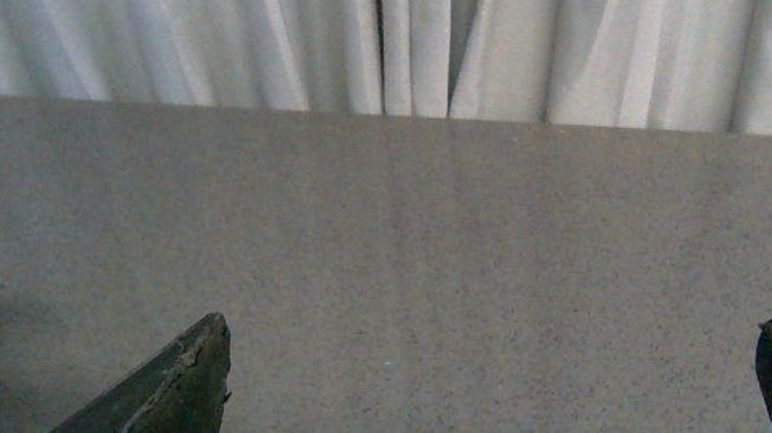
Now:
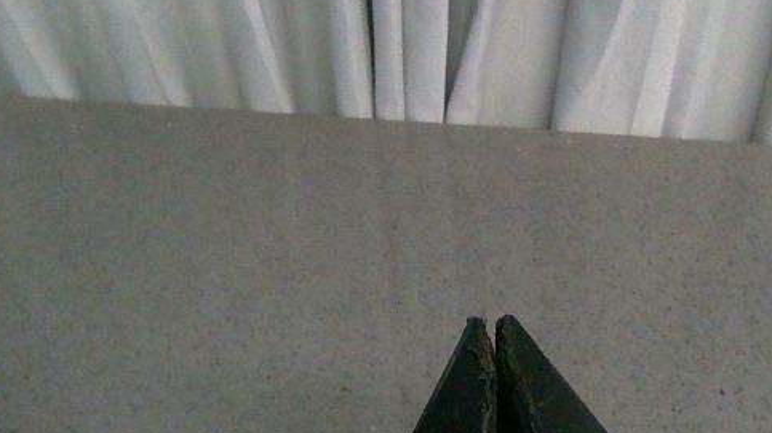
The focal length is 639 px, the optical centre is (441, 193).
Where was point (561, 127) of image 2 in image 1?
[555, 120]
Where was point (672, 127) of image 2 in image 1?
[655, 119]
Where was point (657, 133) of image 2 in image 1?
[642, 124]
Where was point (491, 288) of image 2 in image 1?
[490, 252]
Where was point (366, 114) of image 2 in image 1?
[376, 110]
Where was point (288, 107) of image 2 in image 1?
[304, 105]
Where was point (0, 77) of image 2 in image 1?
[39, 80]
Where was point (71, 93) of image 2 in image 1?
[104, 94]
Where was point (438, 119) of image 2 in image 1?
[442, 114]
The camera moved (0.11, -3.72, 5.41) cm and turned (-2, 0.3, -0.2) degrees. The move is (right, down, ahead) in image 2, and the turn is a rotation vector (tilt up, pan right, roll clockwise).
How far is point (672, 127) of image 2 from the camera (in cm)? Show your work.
Same point in image 1: (655, 119)
Lens distortion: small
With the camera's turn undone = (655, 119) rotated by (2, -0.3, 0.2) degrees = (653, 97)
Shift in y = 97 − 127 = -30 px
Pixels from centre = 97 − 193 = -96 px
Depth = (focal length × move down − pixels from centre × move ahead) ÷ shift = (639 × (-3.72) − (-96) × 5.41) ÷ (-30) = (-2377.08 − (-519.36)) ÷ (-30) = -1857.72 ÷ (-30) = 61.9 cm
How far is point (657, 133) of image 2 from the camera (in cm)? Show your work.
Same point in image 1: (642, 124)
Lens distortion: small
With the camera's turn undone = (642, 124) rotated by (2, -0.3, 0.2) degrees = (639, 102)
Shift in y = 102 − 133 = -31 px
Pixels from centre = 102 − 193 = -91 px
Depth = (focal length × move down − pixels from centre × move ahead) ÷ shift = (639 × (-3.72) − (-91) × 5.41) ÷ (-31) = (-2377.08 − (-492.31)) ÷ (-31) = -1884.77 ÷ (-31) = 60.8 cm
